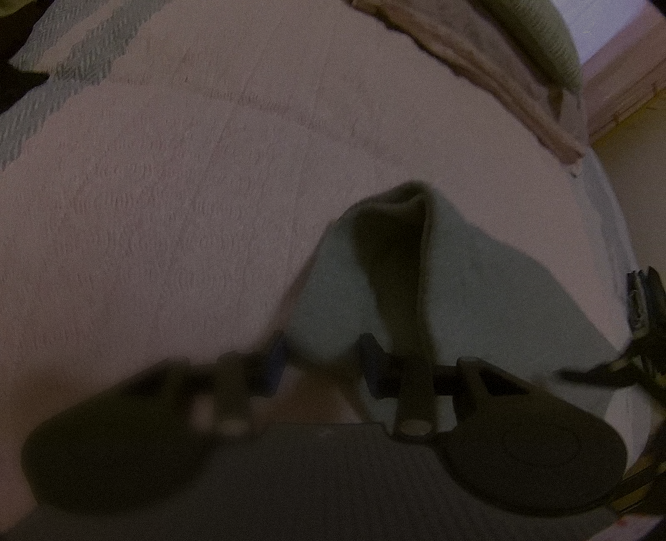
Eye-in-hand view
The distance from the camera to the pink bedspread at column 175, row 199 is 15 centimetres.
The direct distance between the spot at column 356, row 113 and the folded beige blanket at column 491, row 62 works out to 44 centimetres.
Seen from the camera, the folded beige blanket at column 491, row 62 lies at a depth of 43 centimetres.
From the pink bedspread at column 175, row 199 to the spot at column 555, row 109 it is 78 centimetres.
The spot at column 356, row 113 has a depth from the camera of 24 centimetres.
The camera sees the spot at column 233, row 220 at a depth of 16 centimetres.
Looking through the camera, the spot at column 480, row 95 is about 44 centimetres away.
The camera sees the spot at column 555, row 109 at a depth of 50 centimetres.
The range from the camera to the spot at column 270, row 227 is 17 centimetres.
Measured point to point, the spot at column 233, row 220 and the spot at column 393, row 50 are 36 centimetres apart.
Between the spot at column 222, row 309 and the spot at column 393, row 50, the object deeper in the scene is the spot at column 393, row 50.
